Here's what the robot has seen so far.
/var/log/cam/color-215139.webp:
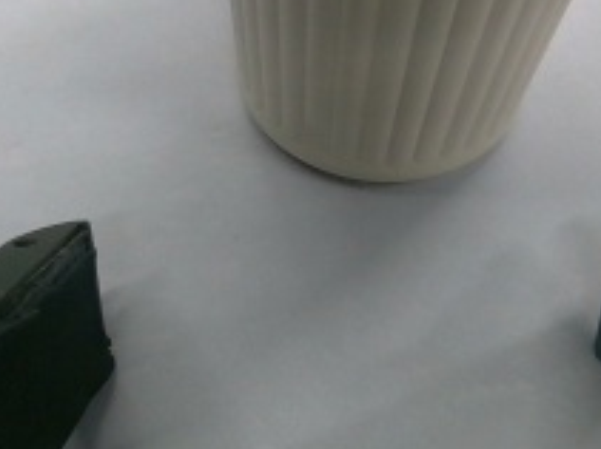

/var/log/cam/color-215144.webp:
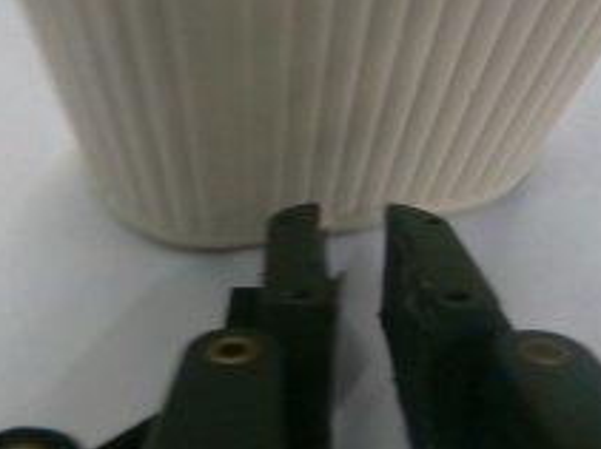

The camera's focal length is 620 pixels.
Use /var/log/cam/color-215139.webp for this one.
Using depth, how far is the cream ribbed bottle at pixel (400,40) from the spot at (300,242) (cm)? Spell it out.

four centimetres

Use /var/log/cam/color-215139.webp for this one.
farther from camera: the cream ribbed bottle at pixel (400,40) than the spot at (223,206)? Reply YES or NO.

NO

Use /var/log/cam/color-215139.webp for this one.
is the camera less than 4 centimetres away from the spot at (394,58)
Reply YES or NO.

NO

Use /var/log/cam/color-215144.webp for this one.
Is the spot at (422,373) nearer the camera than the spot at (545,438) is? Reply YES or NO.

NO

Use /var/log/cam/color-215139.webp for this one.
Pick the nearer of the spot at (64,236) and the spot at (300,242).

the spot at (64,236)

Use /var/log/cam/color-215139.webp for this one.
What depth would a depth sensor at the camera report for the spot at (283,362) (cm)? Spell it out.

ten centimetres

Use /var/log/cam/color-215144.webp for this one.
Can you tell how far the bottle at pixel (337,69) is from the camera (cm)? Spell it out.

nine centimetres

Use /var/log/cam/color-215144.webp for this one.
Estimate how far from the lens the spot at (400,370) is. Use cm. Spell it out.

nine centimetres

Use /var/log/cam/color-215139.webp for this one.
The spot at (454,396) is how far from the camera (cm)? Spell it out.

ten centimetres

